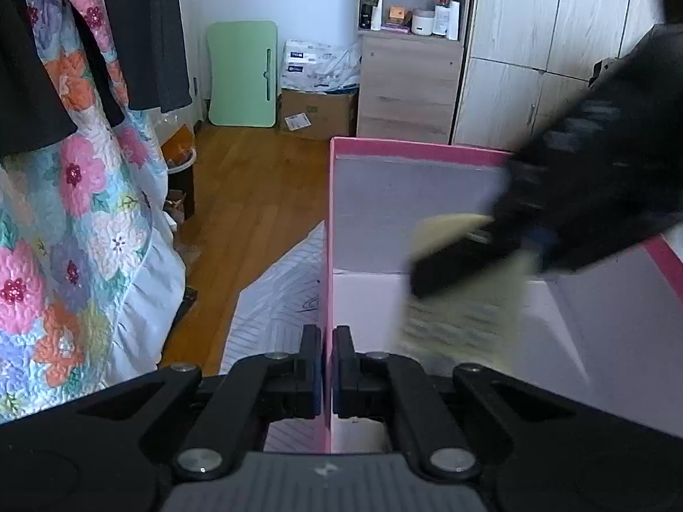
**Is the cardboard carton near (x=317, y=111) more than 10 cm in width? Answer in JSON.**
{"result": true}

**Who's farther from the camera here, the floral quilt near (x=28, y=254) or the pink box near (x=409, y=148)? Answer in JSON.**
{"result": "floral quilt"}

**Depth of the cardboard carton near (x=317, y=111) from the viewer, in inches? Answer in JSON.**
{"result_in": 82.4}

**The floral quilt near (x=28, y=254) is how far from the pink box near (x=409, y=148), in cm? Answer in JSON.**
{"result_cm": 60.3}

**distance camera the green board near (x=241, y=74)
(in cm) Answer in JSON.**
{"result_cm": 218.3}

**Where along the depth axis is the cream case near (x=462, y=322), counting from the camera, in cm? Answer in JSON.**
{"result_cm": 15.4}

